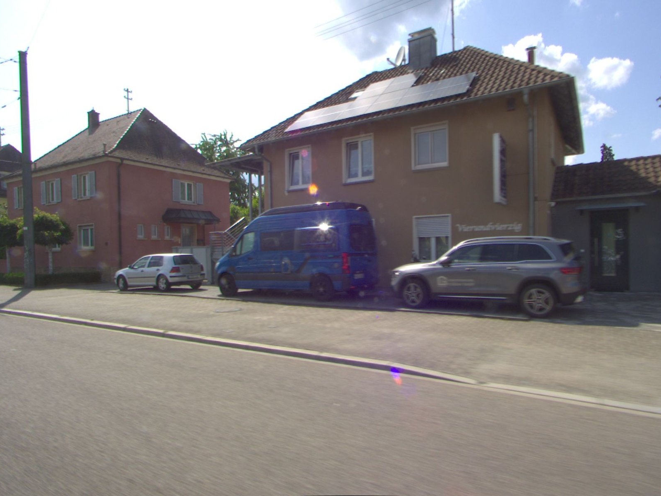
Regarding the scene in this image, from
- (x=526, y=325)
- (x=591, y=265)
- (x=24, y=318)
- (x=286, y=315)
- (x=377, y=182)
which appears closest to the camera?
(x=526, y=325)

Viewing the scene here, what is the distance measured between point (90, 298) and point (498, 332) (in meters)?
13.3

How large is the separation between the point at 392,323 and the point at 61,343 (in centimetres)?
624

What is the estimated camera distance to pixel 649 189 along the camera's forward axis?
1088cm

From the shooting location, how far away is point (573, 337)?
22.6ft

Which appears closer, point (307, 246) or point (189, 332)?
point (189, 332)

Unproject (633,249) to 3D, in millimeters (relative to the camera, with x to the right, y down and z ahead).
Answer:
(8590, 53, 11100)

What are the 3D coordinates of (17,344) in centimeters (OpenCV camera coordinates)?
(-558, 166, 749)

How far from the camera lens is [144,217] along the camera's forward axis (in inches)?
979

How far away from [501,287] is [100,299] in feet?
41.5

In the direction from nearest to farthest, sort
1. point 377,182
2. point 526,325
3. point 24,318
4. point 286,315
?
1. point 526,325
2. point 286,315
3. point 24,318
4. point 377,182

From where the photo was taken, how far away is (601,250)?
1169 centimetres

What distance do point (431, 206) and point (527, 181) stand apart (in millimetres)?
2890

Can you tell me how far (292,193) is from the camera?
1613 centimetres

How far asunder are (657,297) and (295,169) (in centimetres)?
1255

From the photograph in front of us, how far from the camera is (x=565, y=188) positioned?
1253cm

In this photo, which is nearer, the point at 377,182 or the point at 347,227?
the point at 347,227

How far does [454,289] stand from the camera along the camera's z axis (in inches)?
370

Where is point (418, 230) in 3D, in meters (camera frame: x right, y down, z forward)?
(2.91, -0.55, 13.28)

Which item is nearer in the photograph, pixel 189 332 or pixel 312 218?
pixel 189 332

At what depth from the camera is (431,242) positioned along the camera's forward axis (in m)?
13.1

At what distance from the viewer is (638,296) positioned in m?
10.6

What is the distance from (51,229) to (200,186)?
29.9ft
